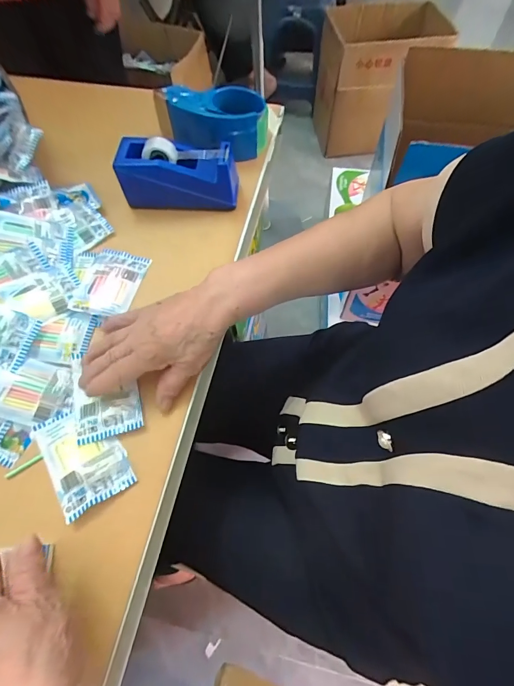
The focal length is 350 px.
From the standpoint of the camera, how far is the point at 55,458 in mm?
338

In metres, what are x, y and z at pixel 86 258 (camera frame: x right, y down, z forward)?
(-0.218, -0.109, 0.452)

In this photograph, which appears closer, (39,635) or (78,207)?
(39,635)

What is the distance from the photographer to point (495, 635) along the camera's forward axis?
0.565ft

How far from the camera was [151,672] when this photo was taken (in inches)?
29.58

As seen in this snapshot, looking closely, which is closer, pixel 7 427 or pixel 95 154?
pixel 7 427

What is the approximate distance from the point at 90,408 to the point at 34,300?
5.93 inches

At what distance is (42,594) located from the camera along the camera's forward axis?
0.762 feet

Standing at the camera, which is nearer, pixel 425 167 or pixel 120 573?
pixel 120 573

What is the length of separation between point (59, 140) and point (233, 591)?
727 mm

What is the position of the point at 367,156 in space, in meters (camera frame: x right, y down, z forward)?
(0.441, -0.743, 1.413)

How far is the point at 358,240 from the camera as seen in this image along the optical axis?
1.189ft

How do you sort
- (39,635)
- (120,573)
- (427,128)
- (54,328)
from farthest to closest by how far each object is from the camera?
(427,128) > (54,328) > (120,573) > (39,635)

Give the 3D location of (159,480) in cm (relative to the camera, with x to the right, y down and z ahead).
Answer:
(-9.8, 13.7, 35.3)

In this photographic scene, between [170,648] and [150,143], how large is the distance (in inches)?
38.78

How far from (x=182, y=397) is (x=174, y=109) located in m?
0.403

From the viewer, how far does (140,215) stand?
49.5cm

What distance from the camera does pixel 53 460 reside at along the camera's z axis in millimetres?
338

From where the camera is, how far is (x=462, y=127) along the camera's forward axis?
0.605 meters

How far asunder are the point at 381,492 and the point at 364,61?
1.338 m

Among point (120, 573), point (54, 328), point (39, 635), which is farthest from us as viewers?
point (54, 328)

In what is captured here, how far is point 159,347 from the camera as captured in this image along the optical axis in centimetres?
33.4

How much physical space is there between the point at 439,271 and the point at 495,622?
8.01 inches
